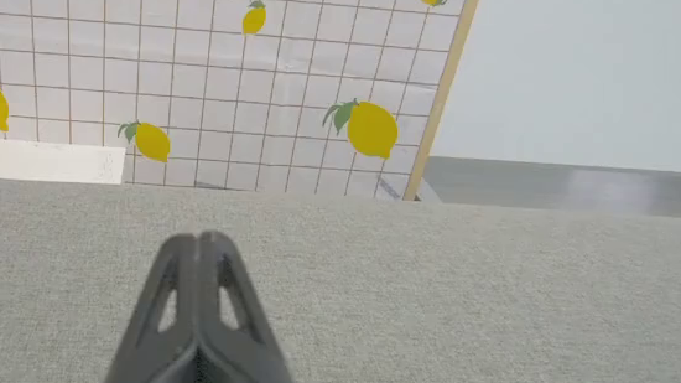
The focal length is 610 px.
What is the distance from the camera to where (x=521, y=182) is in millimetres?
1352

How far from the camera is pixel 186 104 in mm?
887

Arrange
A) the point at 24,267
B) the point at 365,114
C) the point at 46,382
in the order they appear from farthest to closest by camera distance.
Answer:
the point at 365,114
the point at 24,267
the point at 46,382

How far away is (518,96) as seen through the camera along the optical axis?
124.0 cm

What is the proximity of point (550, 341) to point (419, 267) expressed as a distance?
7.7cm

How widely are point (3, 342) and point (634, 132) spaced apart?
4.333 feet

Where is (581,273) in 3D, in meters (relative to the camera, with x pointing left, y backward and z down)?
(-0.142, -0.416, 0.050)

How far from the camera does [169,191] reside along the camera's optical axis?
16.25 inches

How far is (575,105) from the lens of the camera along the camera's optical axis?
128.4 centimetres

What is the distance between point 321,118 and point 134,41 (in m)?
0.305

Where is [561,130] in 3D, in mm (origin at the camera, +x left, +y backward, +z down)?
(-406, -1304, -115)

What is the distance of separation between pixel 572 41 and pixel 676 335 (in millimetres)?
925

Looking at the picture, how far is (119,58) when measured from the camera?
2.705 feet

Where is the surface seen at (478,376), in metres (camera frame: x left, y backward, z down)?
(-0.062, -0.306, 0.086)

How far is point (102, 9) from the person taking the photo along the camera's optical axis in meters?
0.784

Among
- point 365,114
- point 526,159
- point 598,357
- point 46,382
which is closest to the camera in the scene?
point 46,382

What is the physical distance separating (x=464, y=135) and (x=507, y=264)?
873 mm

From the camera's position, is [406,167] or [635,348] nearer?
[635,348]

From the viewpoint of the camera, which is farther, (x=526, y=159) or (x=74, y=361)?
(x=526, y=159)

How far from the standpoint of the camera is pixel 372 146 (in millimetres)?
1002

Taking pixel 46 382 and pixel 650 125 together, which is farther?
pixel 650 125

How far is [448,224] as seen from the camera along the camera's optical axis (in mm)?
448

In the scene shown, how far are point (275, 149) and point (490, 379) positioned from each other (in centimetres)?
69.5
